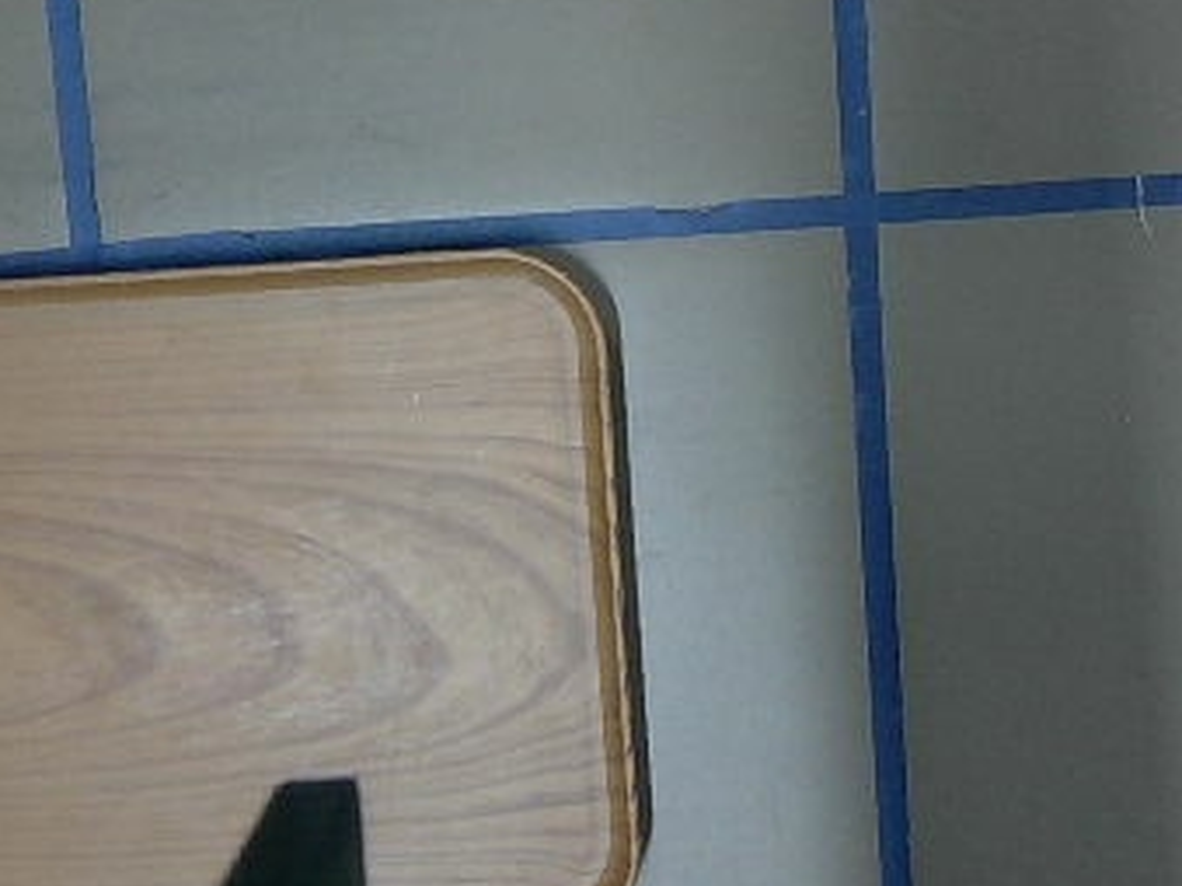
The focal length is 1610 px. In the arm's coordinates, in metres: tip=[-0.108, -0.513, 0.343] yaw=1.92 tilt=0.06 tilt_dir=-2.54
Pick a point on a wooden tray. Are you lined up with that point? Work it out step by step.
Wooden tray: at (123, 612)
Going straight down, the gripper lands at: (777, 357)
Error right in the image: about -0.208 m
Error up in the image: about -0.080 m
Image right, in the arm's axes = (cos(yaw), sin(yaw)) = (cos(1.92), sin(1.92)) = (-0.342, 0.940)
Image up, in the arm's axes = (-sin(yaw), cos(yaw)) = (-0.940, -0.342)
Move = error right * image right + error up * image up = -0.208 * (-0.342, 0.940) + (-0.080) * (-0.940, -0.342) = (0.146, -0.168) m
Target = tip + move = (-0.108, -0.513) + (0.146, -0.168) = (0.038, -0.681) m
Distance to move = sqrt(0.146^2 + (-0.168)^2) = 0.223 m
Lined up (within 0.02 m)? 0.223 >= 0.02, so no
